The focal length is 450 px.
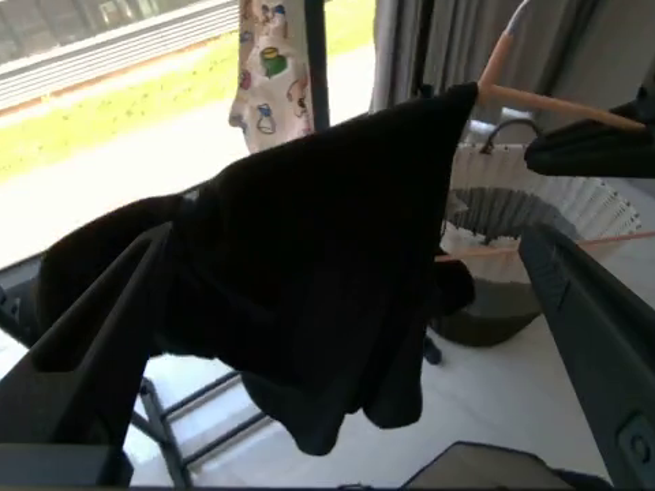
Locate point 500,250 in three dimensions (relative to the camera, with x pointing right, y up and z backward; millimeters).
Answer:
(303, -9, -789)

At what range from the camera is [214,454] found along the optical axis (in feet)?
2.993

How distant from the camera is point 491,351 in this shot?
1.077 m

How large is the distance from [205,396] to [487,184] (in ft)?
2.598

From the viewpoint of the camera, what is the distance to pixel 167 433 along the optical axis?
914 mm

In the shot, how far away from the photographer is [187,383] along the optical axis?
0.973 m

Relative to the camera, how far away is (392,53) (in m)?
1.137

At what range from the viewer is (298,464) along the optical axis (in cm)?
91.2

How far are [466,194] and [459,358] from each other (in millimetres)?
386

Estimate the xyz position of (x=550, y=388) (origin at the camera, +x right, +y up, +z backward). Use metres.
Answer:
(0.514, -0.330, -1.037)

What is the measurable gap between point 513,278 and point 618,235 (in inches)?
8.42

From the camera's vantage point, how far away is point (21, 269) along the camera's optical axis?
1.101 meters

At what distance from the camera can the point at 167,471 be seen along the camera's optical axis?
2.841ft

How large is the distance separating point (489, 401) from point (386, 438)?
252 millimetres

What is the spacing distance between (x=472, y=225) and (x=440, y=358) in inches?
13.02

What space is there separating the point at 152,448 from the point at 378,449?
0.466 metres

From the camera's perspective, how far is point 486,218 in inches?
42.66

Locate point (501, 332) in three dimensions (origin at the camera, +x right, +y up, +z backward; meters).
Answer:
(0.389, -0.194, -1.006)
